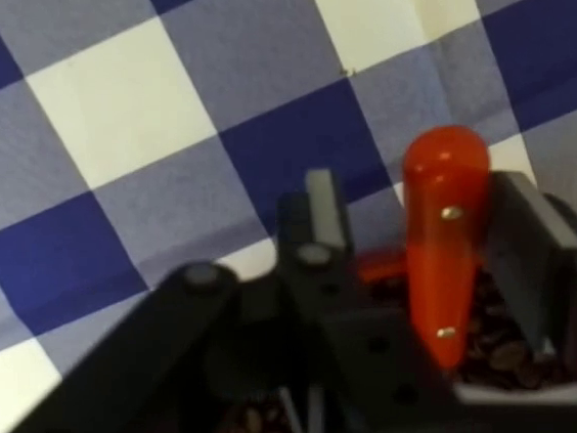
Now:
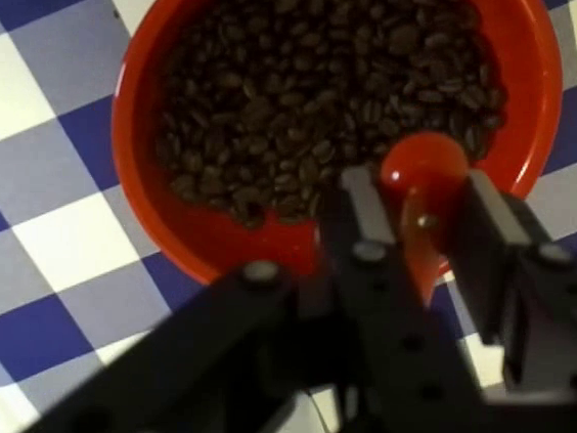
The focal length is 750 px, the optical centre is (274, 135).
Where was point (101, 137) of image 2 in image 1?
out of view
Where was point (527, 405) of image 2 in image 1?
on the gripper
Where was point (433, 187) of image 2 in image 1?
moved
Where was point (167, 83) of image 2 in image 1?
hidden
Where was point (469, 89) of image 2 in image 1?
out of view
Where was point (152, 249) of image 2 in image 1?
out of view
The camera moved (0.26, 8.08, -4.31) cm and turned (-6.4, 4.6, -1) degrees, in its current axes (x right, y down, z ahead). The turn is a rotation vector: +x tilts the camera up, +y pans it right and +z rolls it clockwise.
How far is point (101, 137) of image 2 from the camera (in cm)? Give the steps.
Same point in image 1: out of view, so can't triangulate
Depth ≈ 32.9 cm
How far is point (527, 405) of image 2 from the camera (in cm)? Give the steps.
Same point in image 1: it moves with the camera, so can't triangulate
Depth ≈ 9.6 cm
